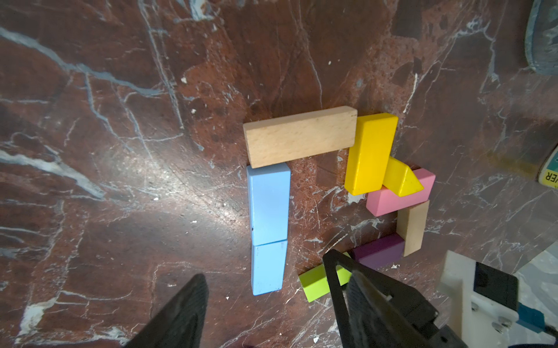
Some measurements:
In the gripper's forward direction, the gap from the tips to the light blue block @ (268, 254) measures 57 mm.
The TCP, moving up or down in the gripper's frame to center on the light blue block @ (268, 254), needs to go 44 mm down.
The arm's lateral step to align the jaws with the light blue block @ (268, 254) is 8 mm to the left.
